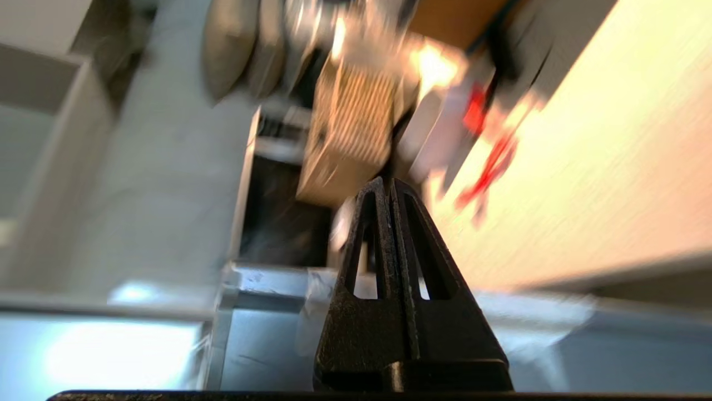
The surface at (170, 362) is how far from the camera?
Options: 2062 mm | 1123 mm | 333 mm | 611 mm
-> 611 mm
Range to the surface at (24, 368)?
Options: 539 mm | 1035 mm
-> 539 mm
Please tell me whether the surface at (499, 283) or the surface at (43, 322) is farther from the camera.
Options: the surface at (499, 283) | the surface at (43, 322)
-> the surface at (43, 322)
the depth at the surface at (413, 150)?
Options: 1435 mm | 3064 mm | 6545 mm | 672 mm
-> 672 mm
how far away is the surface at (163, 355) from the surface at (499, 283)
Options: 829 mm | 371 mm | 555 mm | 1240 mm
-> 555 mm
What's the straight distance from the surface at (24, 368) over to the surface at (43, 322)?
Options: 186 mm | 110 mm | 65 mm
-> 65 mm
